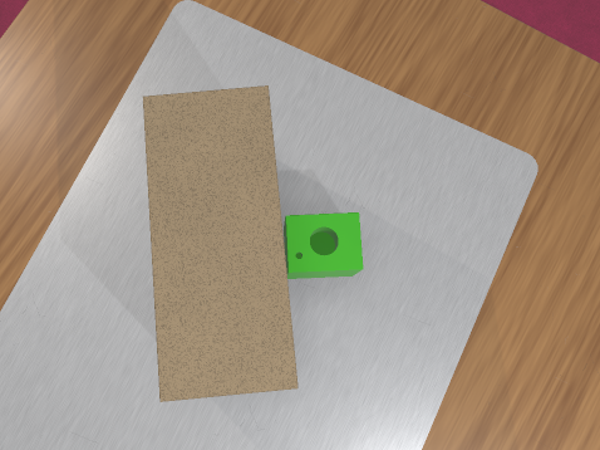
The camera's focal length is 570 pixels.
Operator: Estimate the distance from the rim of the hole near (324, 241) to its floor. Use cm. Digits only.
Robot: 3
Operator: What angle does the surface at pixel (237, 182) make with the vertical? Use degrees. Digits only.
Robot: 90
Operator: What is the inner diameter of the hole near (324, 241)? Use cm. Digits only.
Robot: 3
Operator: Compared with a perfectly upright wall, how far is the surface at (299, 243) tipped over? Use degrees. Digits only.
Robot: 90
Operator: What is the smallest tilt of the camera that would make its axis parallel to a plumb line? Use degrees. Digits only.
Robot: 11
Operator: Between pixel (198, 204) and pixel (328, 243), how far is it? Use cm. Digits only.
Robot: 17
